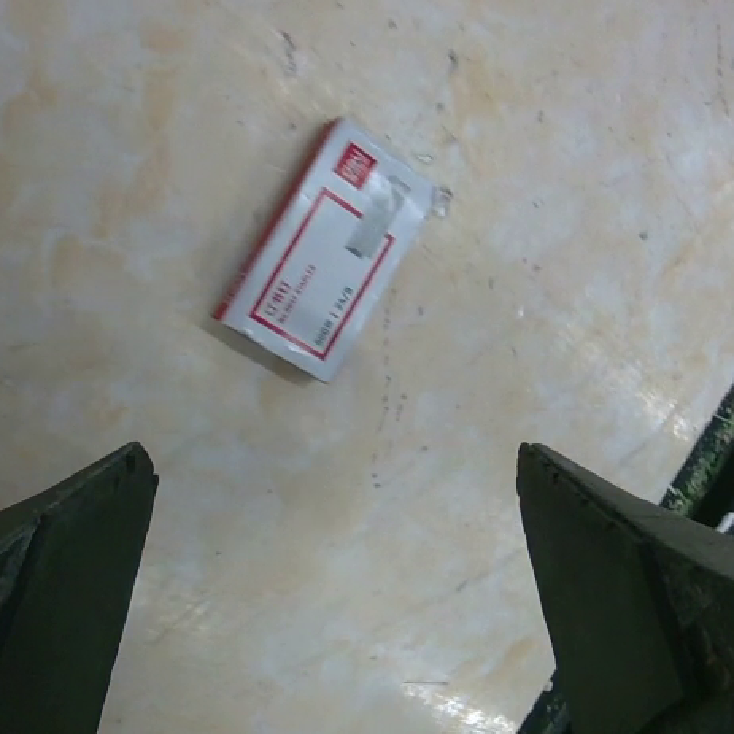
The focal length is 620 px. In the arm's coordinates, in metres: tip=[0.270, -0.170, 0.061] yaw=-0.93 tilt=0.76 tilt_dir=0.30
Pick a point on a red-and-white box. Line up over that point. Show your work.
Red-and-white box: pixel (309, 286)
Spot straight below the gripper: (289, 416)
Gap right in the picture ≈ 0.004 m
Gap up in the picture ≈ 0.041 m
Picture right, in the arm's axes = (cos(yaw), sin(yaw)) = (cos(-0.93), sin(-0.93)) = (0.598, -0.802)
Picture up, in the arm's axes = (-sin(yaw), cos(yaw)) = (0.802, 0.598)
Move = gap right × picture right + gap up × picture up = 0.004 × (0.598, -0.802) + 0.041 × (0.802, 0.598) = (0.035, 0.021) m
Target = tip + move = (0.270, -0.170) + (0.035, 0.021) = (0.305, -0.149) m
Length of the move = √(0.035² + 0.021²) = 0.041 m
Lined up before moving (within 0.02 m)? 0.041 ≥ 0.02, so no
